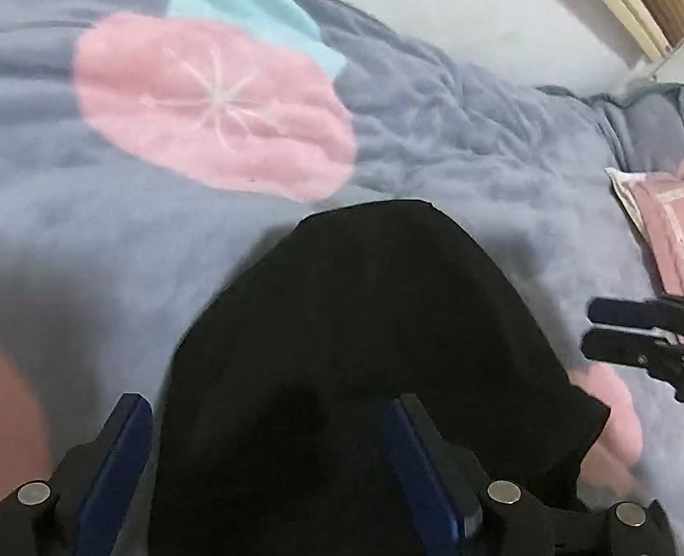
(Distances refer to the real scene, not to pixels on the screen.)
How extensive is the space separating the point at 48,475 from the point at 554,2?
29.54 inches

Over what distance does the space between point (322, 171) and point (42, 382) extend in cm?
22.9

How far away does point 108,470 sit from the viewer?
76mm

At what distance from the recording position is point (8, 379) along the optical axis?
0.142 metres

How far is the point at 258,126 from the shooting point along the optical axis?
0.986 ft

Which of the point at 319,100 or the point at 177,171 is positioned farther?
the point at 319,100

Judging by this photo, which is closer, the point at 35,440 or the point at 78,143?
the point at 35,440

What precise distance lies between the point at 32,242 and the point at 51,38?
0.153 metres

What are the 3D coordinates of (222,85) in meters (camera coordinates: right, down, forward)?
(-0.079, -0.134, 0.290)

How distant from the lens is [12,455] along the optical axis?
13.0cm

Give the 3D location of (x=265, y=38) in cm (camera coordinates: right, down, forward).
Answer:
(-5.7, -19.7, 33.4)

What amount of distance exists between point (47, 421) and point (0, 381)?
0.083 feet

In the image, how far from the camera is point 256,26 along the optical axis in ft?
1.114

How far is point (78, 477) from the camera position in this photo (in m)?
0.071

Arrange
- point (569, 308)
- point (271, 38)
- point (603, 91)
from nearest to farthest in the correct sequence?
point (271, 38) → point (569, 308) → point (603, 91)

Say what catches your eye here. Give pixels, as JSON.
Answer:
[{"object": "pink pillow", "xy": [675, 227]}, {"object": "black hooded garment", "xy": [357, 367]}]

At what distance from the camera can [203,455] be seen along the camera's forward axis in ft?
0.518

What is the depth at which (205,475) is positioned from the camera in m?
0.154
